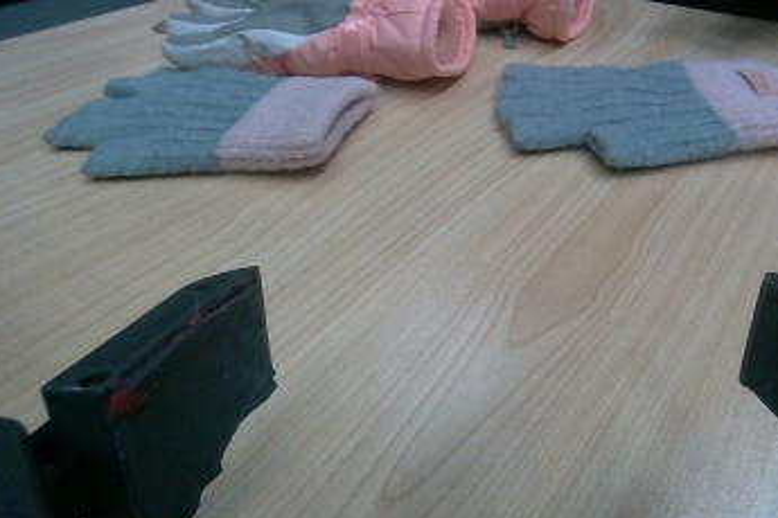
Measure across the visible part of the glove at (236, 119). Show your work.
Actual size ≈ 16.1 cm
Opposite edges: (54, 127), (365, 114)
Size in the image = √((365 − 54)² + (127 − 114)²) = 311 px
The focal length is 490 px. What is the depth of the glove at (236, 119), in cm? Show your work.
Distance = focal length × actual size ÷ size in the image = 490 × 16.1 ÷ 311 = 25.4 cm
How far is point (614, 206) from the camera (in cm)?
20.5
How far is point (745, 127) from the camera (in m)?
0.227
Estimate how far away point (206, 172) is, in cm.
23.1
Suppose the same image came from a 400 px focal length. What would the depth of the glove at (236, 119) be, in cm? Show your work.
Distance = focal length × actual size ÷ size in the image = 400 × 16.1 ÷ 311 = 20.7 cm
